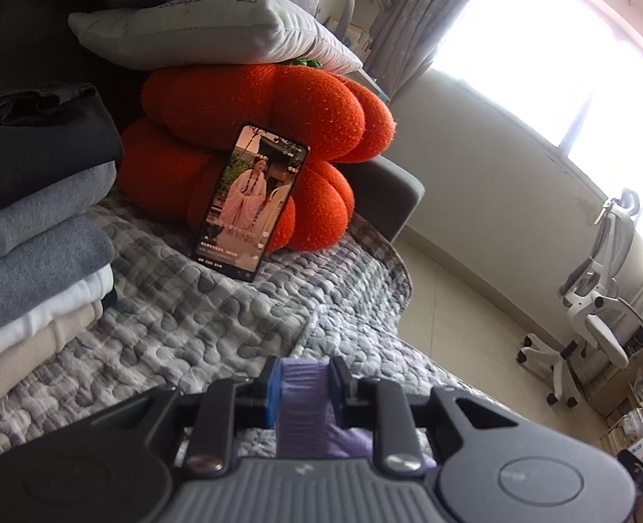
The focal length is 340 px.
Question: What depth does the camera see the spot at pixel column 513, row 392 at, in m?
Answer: Roughly 1.177 m.

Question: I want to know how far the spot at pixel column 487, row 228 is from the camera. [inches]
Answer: Estimated at 74.1 in.

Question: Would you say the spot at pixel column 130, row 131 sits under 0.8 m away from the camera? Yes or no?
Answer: yes

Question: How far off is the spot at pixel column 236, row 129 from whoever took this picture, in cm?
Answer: Maybe 32.5 cm.

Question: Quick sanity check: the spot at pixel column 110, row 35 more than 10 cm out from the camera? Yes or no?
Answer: yes

